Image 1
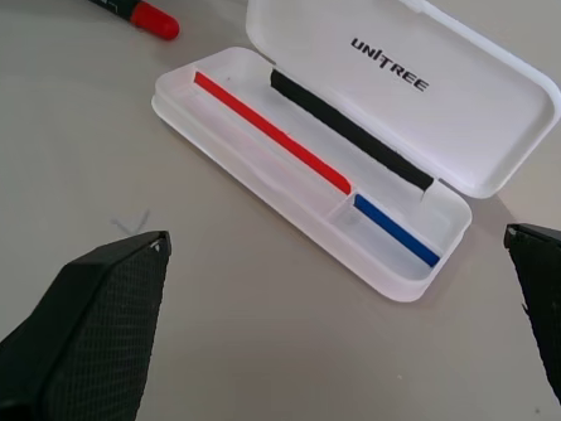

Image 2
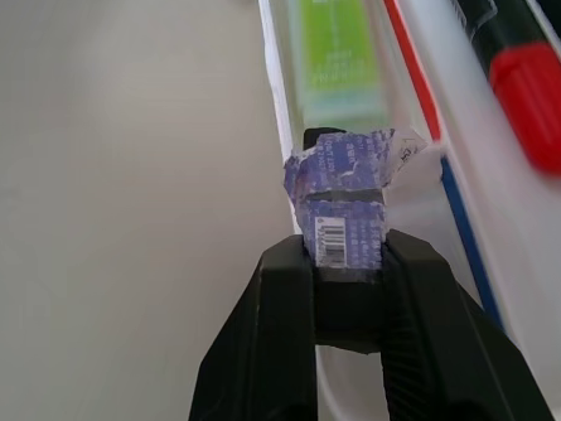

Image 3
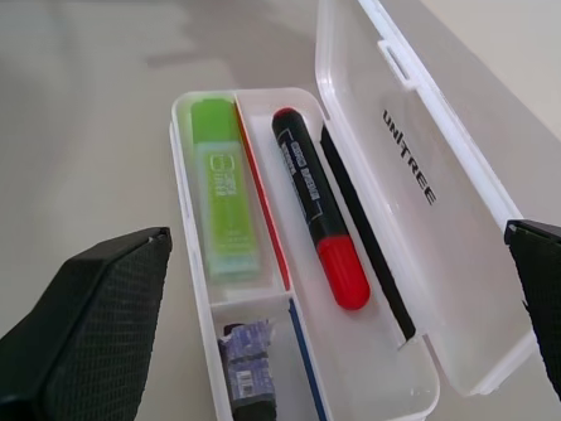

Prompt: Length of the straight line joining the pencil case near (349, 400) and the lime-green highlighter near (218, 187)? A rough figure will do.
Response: 12 cm.

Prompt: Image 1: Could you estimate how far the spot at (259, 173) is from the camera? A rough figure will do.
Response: 27 cm.

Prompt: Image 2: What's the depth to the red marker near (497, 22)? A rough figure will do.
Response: 13 cm.

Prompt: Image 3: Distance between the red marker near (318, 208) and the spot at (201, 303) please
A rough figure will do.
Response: 7 cm.

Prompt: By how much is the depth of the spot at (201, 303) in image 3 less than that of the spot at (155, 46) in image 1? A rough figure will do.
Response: 13 cm.

